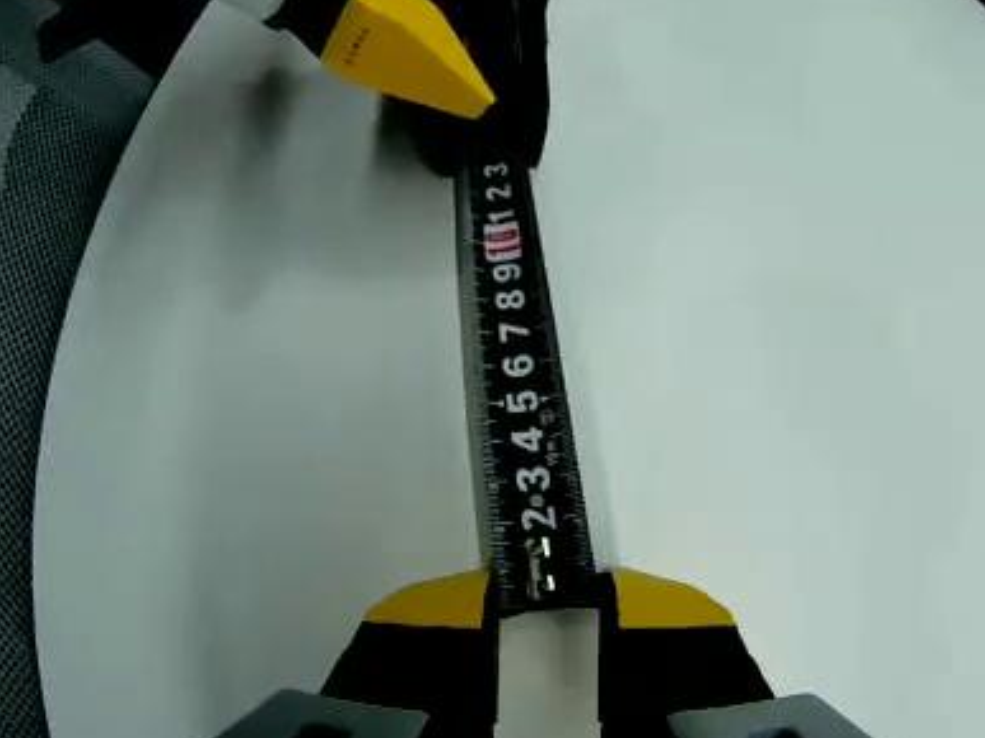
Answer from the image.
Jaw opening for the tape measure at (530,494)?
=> Best guess: 2 centimeters.
